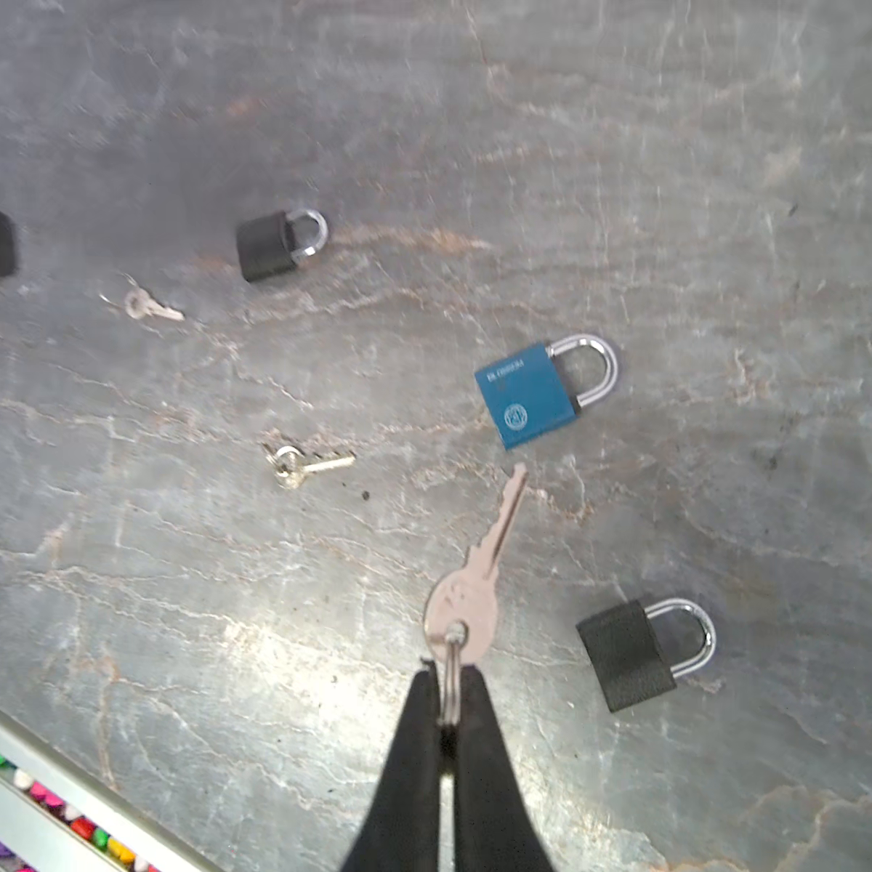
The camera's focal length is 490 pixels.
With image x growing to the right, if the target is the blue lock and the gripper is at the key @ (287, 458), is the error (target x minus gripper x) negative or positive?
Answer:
positive
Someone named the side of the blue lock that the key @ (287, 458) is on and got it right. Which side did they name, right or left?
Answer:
left
